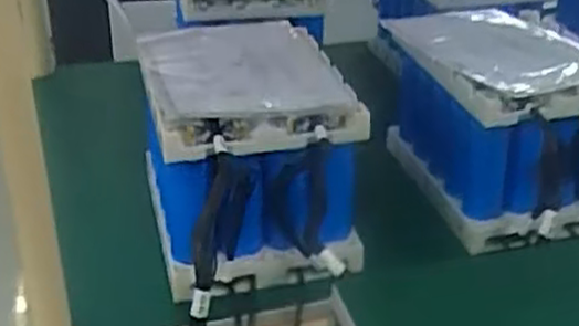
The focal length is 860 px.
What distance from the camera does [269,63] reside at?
2.829 feet

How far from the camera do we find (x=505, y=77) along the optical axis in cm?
83.2

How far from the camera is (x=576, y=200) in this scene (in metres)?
0.832

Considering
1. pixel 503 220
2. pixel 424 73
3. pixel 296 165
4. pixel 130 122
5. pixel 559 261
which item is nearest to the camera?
pixel 559 261

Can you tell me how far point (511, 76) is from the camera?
0.828 metres

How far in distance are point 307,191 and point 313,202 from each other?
1.3cm

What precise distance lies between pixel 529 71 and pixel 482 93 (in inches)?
2.47

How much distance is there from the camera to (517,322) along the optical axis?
0.679m

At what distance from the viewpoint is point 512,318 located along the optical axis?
0.679 m

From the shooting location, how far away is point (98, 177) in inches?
53.27

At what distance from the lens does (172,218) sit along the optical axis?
78.3 centimetres

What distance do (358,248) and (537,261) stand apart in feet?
0.695

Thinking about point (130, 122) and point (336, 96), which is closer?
point (336, 96)

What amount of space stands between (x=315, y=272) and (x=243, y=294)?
0.069m

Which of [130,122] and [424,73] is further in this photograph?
[130,122]

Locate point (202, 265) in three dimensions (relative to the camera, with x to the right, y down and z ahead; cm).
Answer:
(-6.4, 7.7, 65.8)

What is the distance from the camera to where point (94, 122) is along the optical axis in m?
1.313

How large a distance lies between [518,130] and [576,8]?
18.73 inches

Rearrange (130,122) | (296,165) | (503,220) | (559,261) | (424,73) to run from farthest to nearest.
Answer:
(130,122) > (424,73) > (503,220) > (296,165) > (559,261)

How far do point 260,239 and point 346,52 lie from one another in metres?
0.645

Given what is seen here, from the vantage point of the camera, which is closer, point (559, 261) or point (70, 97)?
point (559, 261)

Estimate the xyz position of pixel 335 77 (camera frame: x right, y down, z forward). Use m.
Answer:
(0.043, -0.080, 0.805)

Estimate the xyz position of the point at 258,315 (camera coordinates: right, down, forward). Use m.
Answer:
(-0.027, 0.135, 0.776)
